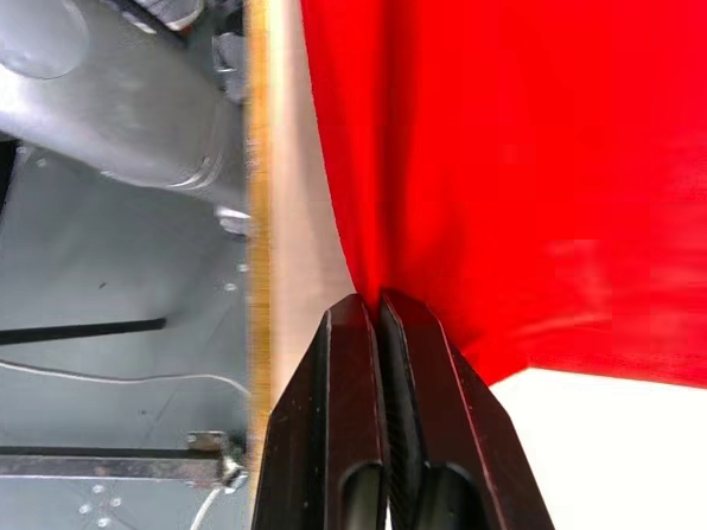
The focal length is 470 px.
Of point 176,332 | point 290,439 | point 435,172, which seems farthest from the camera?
point 176,332

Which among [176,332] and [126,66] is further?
[176,332]

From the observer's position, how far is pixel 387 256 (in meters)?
0.102

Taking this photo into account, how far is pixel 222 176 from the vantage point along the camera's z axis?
1.274ft

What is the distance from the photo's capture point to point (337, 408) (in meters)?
0.061

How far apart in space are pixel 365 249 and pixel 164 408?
2.762 ft

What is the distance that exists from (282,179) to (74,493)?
1029 millimetres

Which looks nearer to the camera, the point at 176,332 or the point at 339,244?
the point at 339,244

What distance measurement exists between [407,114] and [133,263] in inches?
33.12

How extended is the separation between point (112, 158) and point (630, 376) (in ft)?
1.049

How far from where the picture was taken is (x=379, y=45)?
105 millimetres

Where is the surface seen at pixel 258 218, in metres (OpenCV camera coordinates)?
(-0.022, -0.011, 0.108)

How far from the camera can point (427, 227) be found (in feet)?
0.332

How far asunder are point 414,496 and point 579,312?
0.063 metres

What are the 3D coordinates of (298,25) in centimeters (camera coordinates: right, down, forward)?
(-1.3, -5.6, 10.7)

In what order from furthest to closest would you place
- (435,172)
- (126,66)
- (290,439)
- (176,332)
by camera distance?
1. (176,332)
2. (126,66)
3. (435,172)
4. (290,439)

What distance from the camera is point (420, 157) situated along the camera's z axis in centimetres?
10.2

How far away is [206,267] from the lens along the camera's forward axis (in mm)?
836

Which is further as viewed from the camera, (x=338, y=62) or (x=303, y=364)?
(x=338, y=62)

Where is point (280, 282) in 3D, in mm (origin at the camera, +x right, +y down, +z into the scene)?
(-17, 4, 107)

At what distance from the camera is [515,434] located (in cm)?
6.2

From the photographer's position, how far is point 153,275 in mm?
836
